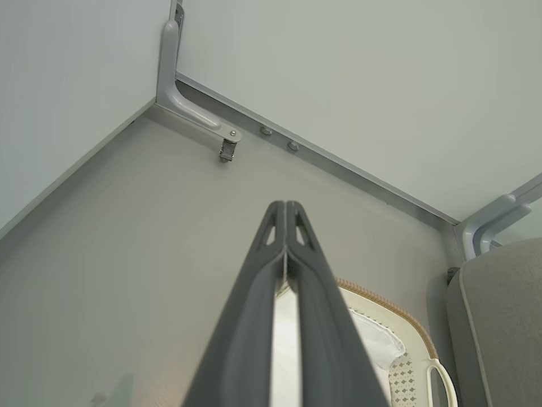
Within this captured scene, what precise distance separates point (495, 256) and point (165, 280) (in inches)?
26.03

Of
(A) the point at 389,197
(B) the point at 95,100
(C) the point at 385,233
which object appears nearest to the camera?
(B) the point at 95,100

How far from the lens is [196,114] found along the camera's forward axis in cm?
61.6

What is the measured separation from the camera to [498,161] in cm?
65.5

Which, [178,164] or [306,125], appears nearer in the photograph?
[178,164]

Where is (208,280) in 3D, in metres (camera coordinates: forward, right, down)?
(0.508, -0.112, 0.139)

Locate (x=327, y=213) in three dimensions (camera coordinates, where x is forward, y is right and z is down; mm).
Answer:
(720, 148, 25)

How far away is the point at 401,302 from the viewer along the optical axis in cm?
64.8

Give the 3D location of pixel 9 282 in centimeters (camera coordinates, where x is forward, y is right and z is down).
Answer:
(39.4, -37.9, 11.5)

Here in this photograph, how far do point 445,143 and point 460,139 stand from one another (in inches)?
1.29

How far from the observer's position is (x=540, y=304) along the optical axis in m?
0.444

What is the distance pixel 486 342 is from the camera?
500 mm

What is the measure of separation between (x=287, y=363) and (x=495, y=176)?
2.262 feet

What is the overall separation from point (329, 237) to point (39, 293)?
0.559 m

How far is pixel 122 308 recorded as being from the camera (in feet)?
1.424

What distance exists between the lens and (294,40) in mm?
570

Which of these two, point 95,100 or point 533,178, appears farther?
point 533,178

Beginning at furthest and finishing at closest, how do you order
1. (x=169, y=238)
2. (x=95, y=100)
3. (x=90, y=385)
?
(x=169, y=238) > (x=95, y=100) > (x=90, y=385)

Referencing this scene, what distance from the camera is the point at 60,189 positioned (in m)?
0.496

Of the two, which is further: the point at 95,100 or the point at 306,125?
the point at 306,125

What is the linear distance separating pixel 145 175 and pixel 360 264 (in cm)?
52.7

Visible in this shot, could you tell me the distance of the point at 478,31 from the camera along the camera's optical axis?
1.578 ft

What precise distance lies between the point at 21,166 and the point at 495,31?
0.787 m
